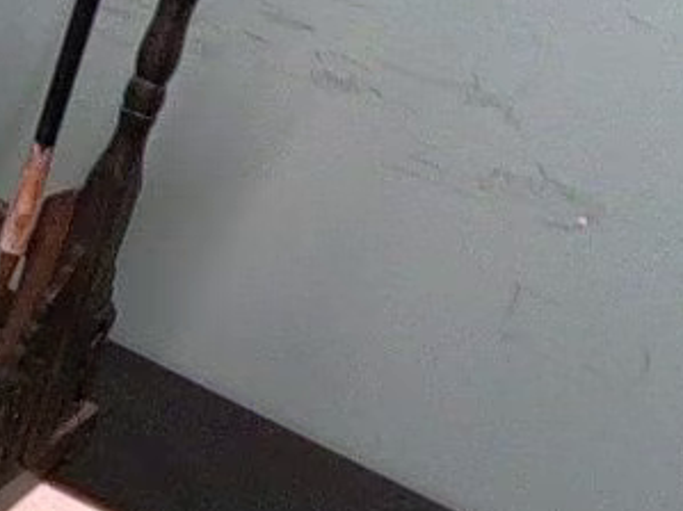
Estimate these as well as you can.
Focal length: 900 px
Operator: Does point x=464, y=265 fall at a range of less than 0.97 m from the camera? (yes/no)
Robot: Yes.
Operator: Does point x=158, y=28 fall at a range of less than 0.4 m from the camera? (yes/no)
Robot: Yes.
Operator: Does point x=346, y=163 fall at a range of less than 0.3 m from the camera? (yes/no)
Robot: No.
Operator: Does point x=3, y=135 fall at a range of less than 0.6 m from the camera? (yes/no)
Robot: Yes.
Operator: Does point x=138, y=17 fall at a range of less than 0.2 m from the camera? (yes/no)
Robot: No.
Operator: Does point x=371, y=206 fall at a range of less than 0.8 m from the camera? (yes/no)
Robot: Yes.
